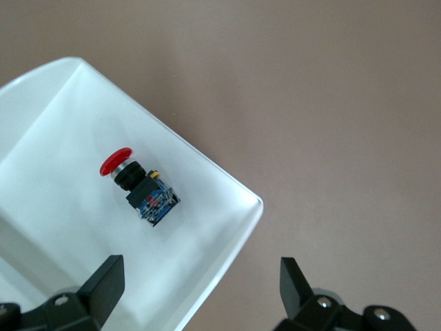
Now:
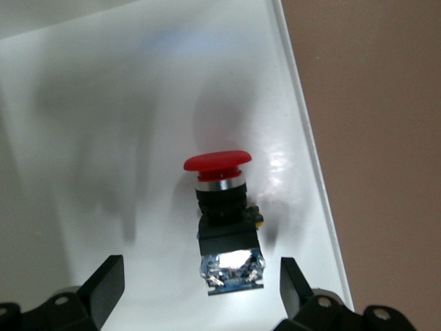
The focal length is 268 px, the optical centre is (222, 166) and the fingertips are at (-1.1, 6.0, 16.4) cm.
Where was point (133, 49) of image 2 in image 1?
[48, 142]
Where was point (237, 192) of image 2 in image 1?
[131, 166]
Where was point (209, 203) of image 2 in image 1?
[121, 180]
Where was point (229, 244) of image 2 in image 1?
[144, 192]
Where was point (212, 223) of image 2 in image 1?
[131, 189]
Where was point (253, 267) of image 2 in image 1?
[165, 196]
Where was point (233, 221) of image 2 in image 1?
[139, 181]
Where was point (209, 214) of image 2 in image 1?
[125, 186]
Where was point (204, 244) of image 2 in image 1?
[132, 201]
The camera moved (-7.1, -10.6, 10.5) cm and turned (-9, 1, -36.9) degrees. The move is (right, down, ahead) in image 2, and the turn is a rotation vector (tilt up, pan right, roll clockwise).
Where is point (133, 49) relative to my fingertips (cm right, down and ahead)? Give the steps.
Same point in image 1: (48, 142)
Lens distortion: small
Corrected for the turn = (48, 142) rotated by (9, -1, 36.9) degrees = (98, -9)
Shift in y = -9 - 49 = -58 px
Pixels from centre = -9 - 166 = -175 px
Depth = (focal length · move down - pixels from centre · move ahead) / shift = (268 · (-10.6) - (-175) · 10.5) / (-58) = (-2840.8 - (-1837.5)) / (-58) = -1003.3 / (-58) = 17.3 cm
Right of the camera = (x - centre x) · depth / focal length = (133 - 222) · 17.3 / 268 = -5.7 cm
Down from the camera = (y - centre y) · depth / focal length = (49 - 166) · 17.3 / 268 = -7.6 cm
From the fingertips = (right, down, depth) - fingertips = (-5.7, -7.6, 17.3) - (-1.1, 6.0, 16.4) = (-4.6, -13.6, 0.9) cm
Between the fingers? no
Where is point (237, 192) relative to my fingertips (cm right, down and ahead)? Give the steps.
Same point in image 1: (131, 166)
Lens distortion: small
Corrected for the turn = (131, 166) rotated by (9, -1, 36.9) degrees = (156, 68)
Shift in y = 68 - 192 = -124 px
Pixels from centre = 68 - 166 = -98 px
Depth = (focal length · move down - pixels from centre · move ahead) / shift = (268 · (-10.6) - (-98) · 10.5) / (-124) = (-2840.8 - (-1029)) / (-124) = -1811.8 / (-124) = 14.6 cm
Right of the camera = (x - centre x) · depth / focal length = (237 - 222) · 14.6 / 268 = 0.8 cm
Down from the camera = (y - centre y) · depth / focal length = (192 - 166) · 14.6 / 268 = 1.4 cm
From the fingertips = (right, down, depth) - fingertips = (0.8, 1.4, 14.6) - (-1.1, 6.0, 16.4) = (1.9, -4.6, -1.8) cm
Between the fingers? no
